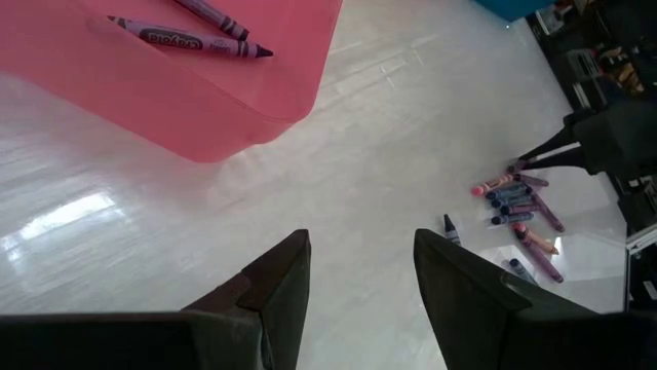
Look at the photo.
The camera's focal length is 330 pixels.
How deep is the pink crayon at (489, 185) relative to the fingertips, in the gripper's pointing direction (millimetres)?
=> 222 mm.
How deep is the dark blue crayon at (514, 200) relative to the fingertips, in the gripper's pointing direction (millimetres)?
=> 229 mm.
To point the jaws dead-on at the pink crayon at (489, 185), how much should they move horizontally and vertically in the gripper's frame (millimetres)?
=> 150 mm to the right, then 59 mm down.
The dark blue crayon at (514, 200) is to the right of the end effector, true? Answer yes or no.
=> Yes.
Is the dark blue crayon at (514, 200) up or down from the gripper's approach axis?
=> Down.
